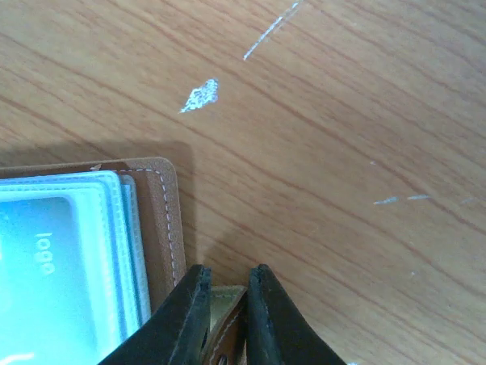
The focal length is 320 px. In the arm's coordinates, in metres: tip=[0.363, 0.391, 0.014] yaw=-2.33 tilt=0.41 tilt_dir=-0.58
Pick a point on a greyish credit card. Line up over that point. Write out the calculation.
Greyish credit card: at (31, 314)
Going straight down, the gripper lands at: (232, 277)
Error right in the image ≈ -0.054 m
Error up in the image ≈ -0.006 m
Image right, in the arm's axes = (cos(yaw), sin(yaw)) = (cos(-2.33), sin(-2.33)) = (-0.688, -0.725)
Image up, in the arm's axes = (-sin(yaw), cos(yaw)) = (0.725, -0.688)
Move = error right × image right + error up × image up = -0.054 × (-0.688, -0.725) + (-0.006) × (0.725, -0.688) = (0.033, 0.043) m
Target = tip + move = (0.363, 0.391) + (0.033, 0.043) = (0.396, 0.434) m
Distance to move = √(0.033² + 0.043²) = 0.054 m
Lined up before moving (within 0.02 m)? 0.054 ≥ 0.02, so no
